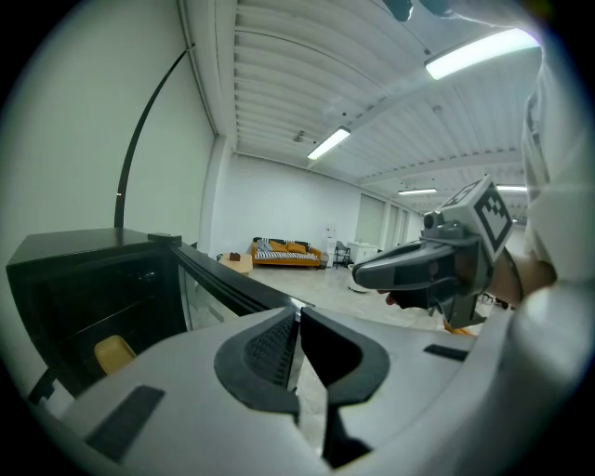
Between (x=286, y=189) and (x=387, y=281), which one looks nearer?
(x=387, y=281)

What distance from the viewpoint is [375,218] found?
16.825 feet

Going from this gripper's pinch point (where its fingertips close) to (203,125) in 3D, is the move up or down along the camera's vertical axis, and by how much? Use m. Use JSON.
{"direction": "up", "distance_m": 1.671}

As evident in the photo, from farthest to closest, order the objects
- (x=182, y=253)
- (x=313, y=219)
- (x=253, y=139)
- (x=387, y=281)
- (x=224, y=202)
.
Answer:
(x=313, y=219) > (x=224, y=202) > (x=253, y=139) > (x=182, y=253) > (x=387, y=281)

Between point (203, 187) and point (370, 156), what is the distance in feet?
11.875

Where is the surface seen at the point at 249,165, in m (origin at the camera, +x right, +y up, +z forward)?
(-1.257, 1.932, 3.411)

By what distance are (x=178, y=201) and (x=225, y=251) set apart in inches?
90.09

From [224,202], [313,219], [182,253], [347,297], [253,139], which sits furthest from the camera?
[313,219]

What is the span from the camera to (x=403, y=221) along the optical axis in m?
5.631

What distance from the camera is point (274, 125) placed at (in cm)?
225.6

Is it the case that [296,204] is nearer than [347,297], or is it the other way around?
[347,297]

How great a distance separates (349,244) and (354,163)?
8.521 feet

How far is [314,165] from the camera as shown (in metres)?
3.840

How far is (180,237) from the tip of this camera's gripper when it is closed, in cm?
38.7

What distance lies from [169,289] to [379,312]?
102.06 inches

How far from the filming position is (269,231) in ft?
12.581

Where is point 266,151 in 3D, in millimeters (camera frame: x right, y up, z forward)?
(-804, 2310, 3333)

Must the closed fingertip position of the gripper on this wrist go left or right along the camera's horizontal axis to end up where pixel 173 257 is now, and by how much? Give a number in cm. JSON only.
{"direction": "left", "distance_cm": 34.1}

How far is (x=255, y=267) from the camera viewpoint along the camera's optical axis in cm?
325.6

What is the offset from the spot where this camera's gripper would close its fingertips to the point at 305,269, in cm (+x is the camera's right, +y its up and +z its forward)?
(22.4, -78.4, 363.5)

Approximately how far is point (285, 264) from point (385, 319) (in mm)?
2430

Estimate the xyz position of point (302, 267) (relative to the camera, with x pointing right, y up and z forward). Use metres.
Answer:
(0.161, -0.809, 3.855)

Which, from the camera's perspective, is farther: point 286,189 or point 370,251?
point 370,251

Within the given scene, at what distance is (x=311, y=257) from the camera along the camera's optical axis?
3693 millimetres

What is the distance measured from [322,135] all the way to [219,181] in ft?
7.337

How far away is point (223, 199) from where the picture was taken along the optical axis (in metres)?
3.154

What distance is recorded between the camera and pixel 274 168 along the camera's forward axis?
143.52 inches
